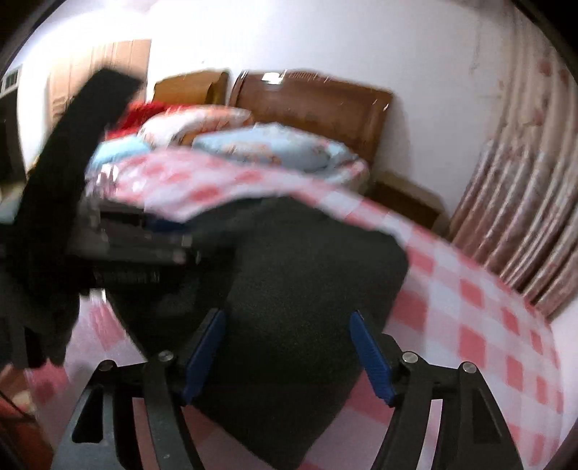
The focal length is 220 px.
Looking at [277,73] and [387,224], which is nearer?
[387,224]

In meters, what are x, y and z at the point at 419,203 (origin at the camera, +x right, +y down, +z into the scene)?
(0.831, -0.313, 1.211)

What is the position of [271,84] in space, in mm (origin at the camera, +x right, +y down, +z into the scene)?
(-140, -1491, 1572)

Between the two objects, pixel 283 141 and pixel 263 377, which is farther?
pixel 283 141

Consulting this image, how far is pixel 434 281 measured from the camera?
0.938 ft

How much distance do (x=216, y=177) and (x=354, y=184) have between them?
43.32 inches

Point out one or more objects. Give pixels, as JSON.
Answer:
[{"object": "garment", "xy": [307, 289]}]

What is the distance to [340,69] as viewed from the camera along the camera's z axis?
1.289 m

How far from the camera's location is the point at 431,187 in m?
1.393

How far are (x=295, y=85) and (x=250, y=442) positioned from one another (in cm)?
205.0

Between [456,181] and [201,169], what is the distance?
167.1 cm

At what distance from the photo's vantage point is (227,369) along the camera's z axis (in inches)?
4.87

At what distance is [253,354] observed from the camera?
13.4cm

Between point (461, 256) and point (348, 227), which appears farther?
point (461, 256)

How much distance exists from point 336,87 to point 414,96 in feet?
1.952

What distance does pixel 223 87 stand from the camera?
6.064 feet

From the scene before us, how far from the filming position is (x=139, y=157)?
476mm

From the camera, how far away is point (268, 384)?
0.399 feet
